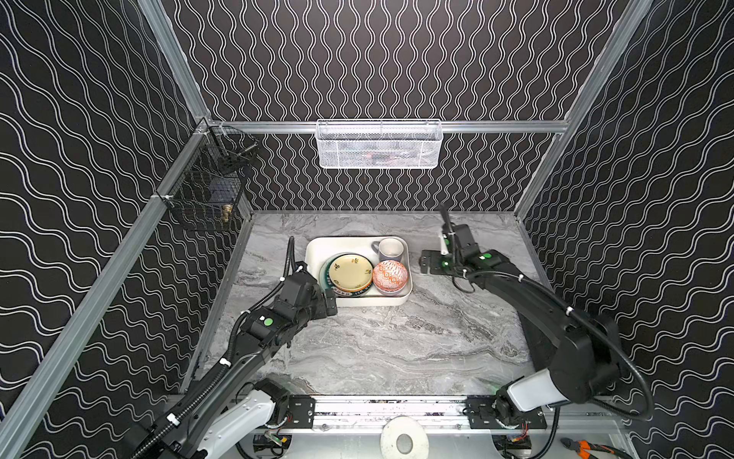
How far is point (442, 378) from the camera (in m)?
0.817
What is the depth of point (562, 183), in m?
0.996
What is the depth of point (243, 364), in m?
0.477
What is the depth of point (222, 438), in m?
0.506
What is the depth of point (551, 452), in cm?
69.4
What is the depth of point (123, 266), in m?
0.595
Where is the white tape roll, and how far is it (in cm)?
(393, 427), 73.4 cm
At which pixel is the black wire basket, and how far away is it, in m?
(205, 194), 0.956 m
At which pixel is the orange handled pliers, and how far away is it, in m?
(583, 448), 0.701 m
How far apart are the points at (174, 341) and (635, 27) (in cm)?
148.4
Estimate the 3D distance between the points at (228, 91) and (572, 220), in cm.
117.1
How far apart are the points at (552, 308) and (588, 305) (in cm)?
52.7
